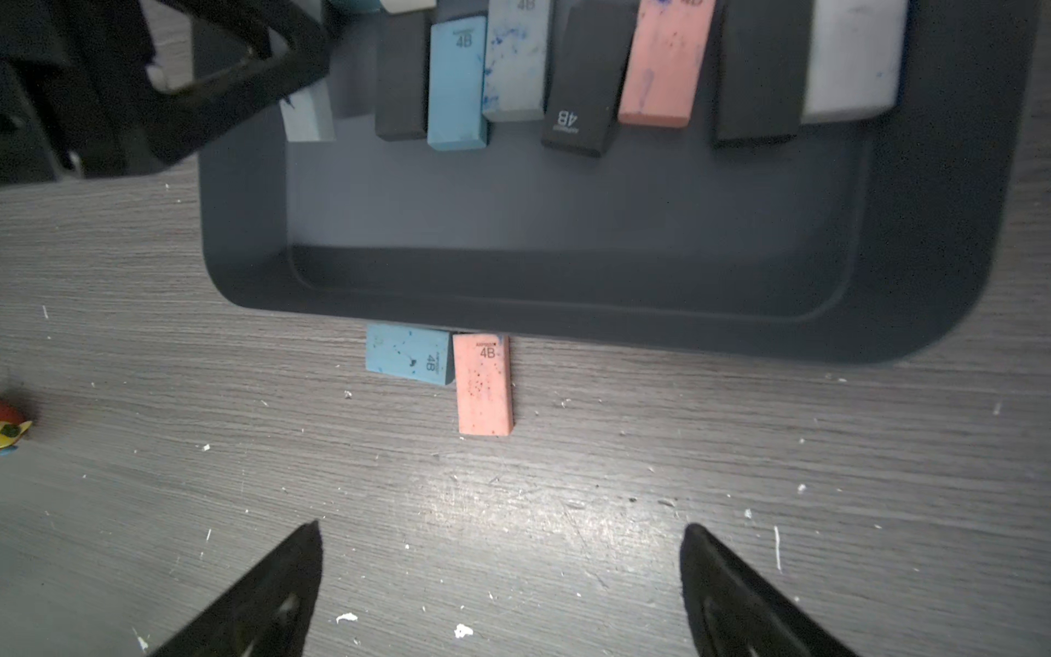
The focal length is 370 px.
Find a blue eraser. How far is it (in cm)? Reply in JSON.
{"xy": [457, 126], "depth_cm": 15.5}
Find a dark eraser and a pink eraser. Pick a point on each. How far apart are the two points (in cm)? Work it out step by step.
Dark eraser: at (600, 28), depth ≈ 13.7 cm
Pink eraser: at (673, 23), depth ≈ 12.9 cm
Difference in the image plane ≈ 2.4 cm
Depth difference = 13.7 - 12.9 = 0.8 cm
Straight-line distance = √(difference in the image plane² + depth difference²) = √(2.4² + 0.8²) = 2.5 cm
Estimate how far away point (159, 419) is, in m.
0.246
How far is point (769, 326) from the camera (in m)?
0.136
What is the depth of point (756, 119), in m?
0.126
